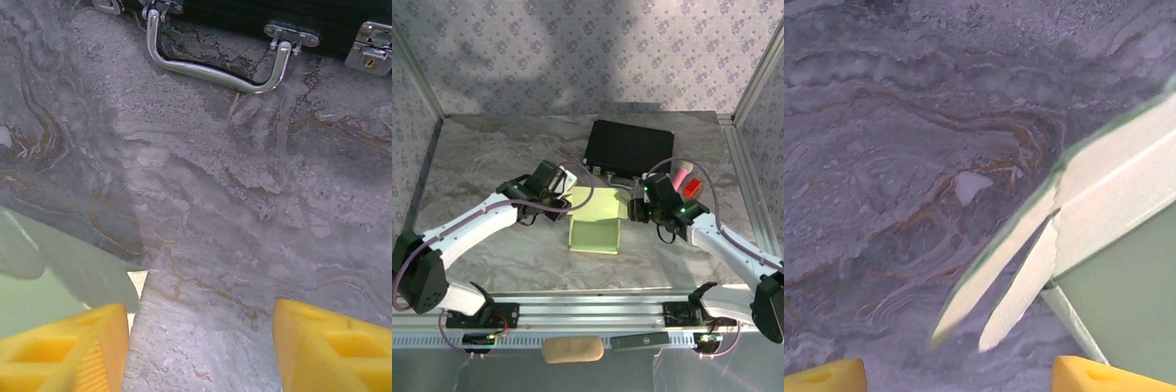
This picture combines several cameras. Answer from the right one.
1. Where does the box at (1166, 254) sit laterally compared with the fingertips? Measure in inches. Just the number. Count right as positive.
4.5
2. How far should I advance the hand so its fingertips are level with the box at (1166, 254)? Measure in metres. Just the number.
0.113
